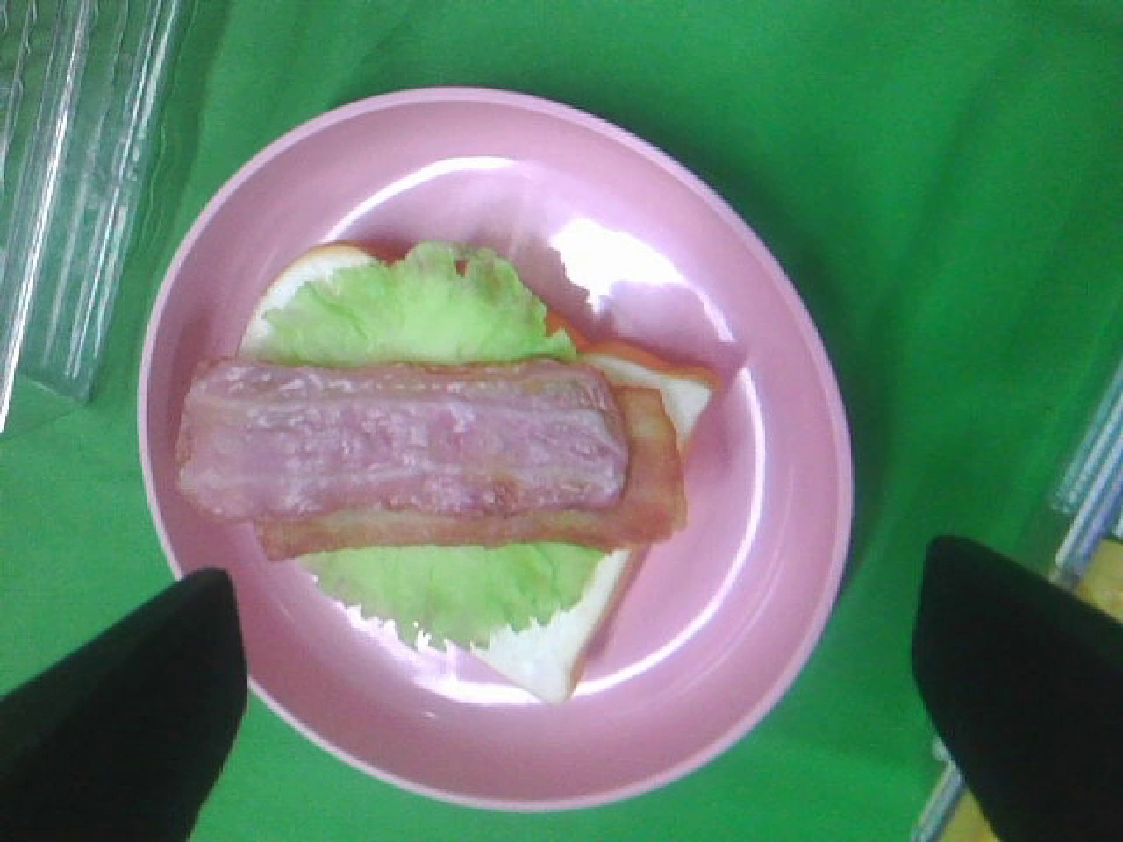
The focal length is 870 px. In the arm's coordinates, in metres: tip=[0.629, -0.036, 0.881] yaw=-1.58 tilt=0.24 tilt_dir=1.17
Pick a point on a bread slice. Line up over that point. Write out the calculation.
Bread slice: pixel (539, 658)
Going straight down, the gripper lands at: (648, 396)
Error right in the image ≈ -0.028 m
Error up in the image ≈ -0.080 m
Image right, in the arm's axes = (cos(yaw), sin(yaw)) = (cos(-1.58), sin(-1.58)) = (-0.009, -1.000)
Image up, in the arm's axes = (-sin(yaw), cos(yaw)) = (1.000, -0.009)
Move = error right × image right + error up × image up = -0.028 × (-0.009, -1.000) + (-0.080) × (1.000, -0.009) = (-0.080, 0.029) m
Target = tip + move = (0.629, -0.036) + (-0.080, 0.029) = (0.549, -0.007) m
Distance to move = √((-0.080)² + 0.029²) = 0.085 m
Lined up to begin with (within 0.02 m)? 0.085 ≥ 0.02, so no
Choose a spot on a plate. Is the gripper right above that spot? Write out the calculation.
Plate: pixel (629, 246)
Going straight down, the gripper lands at: (648, 396)
Error right in the image ≈ -0.009 m
Error up in the image ≈ 0.036 m
Image right, in the arm's axes = (cos(yaw), sin(yaw)) = (cos(-1.58), sin(-1.58)) = (-0.009, -1.000)
Image up, in the arm's axes = (-sin(yaw), cos(yaw)) = (1.000, -0.009)
Move = error right × image right + error up × image up = -0.009 × (-0.009, -1.000) + 0.036 × (1.000, -0.009) = (0.036, 0.009) m
Target = tip + move = (0.629, -0.036) + (0.036, 0.009) = (0.665, -0.027) m
Distance to move = √(0.036² + 0.009²) = 0.037 m
Lined up (within 0.02 m)? 0.037 ≥ 0.02, so no
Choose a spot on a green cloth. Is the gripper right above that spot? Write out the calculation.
Green cloth: pixel (918, 149)
Going straight down, the gripper lands at: (648, 396)
Error right in the image ≈ 0.063 m
Error up in the image ≈ 0.063 m
Image right, in the arm's axes = (cos(yaw), sin(yaw)) = (cos(-1.58), sin(-1.58)) = (-0.009, -1.000)
Image up, in the arm's axes = (-sin(yaw), cos(yaw)) = (1.000, -0.009)
Move = error right × image right + error up × image up = 0.063 × (-0.009, -1.000) + 0.063 × (1.000, -0.009) = (0.062, -0.064) m
Target = tip + move = (0.629, -0.036) + (0.062, -0.064) = (0.691, -0.100) m
Distance to move = √(0.062² + (-0.064)²) = 0.089 m
Lined up (within 0.02 m)? 0.089 ≥ 0.02, so no
